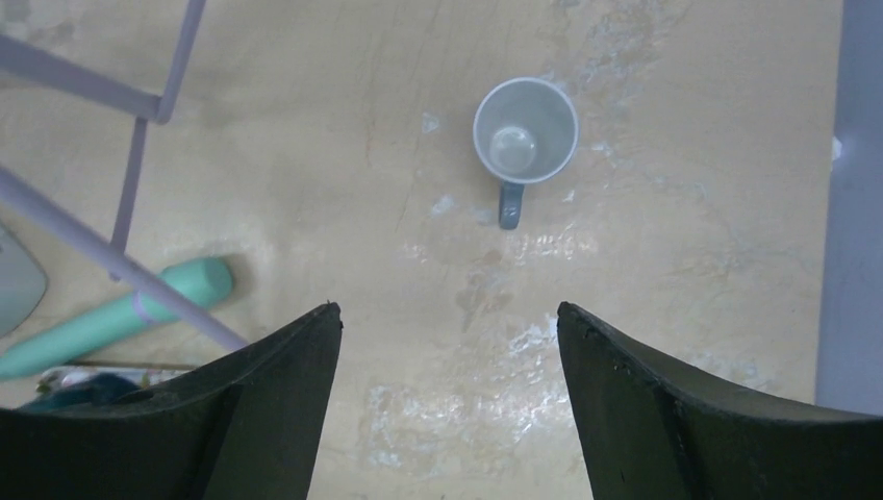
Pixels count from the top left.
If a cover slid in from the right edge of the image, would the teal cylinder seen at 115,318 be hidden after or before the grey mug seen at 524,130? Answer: After.
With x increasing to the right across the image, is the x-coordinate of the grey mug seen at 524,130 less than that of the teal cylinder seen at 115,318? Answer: No.
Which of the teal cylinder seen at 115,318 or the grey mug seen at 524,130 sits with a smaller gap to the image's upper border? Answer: The grey mug.
